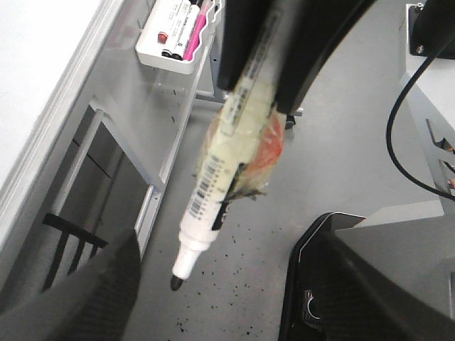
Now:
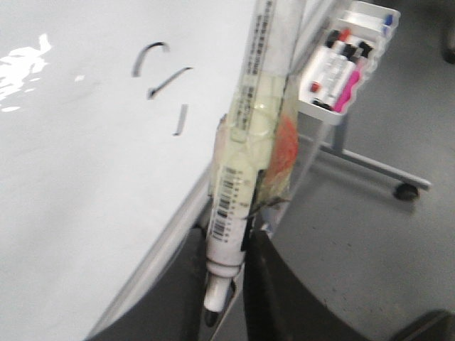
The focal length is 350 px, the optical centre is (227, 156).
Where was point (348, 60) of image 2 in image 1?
[191, 4]
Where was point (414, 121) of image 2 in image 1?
hidden
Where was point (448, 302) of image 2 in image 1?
[332, 207]
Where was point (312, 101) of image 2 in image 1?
[161, 53]
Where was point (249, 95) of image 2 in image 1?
moved
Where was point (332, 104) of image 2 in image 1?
[181, 53]
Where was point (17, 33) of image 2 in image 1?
out of view
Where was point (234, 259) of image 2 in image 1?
moved
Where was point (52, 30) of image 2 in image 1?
out of view
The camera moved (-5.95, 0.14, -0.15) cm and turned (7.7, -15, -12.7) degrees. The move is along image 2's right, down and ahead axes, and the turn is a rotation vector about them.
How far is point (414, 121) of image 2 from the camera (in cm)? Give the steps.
Same point in image 1: hidden, so can't triangulate
Estimated depth ≈ 132.3 cm
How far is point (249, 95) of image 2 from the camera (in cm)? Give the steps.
Same point in image 1: it moved, so can't triangulate
Estimated depth ≈ 9.2 cm
